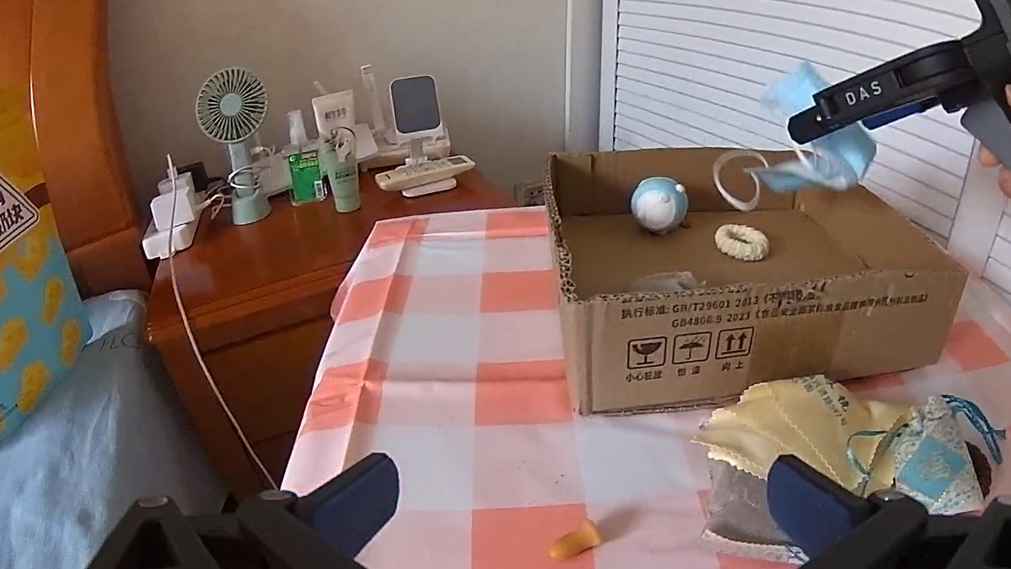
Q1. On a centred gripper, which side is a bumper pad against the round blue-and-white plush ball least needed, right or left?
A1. Left

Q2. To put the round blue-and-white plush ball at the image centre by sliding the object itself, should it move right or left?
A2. Left

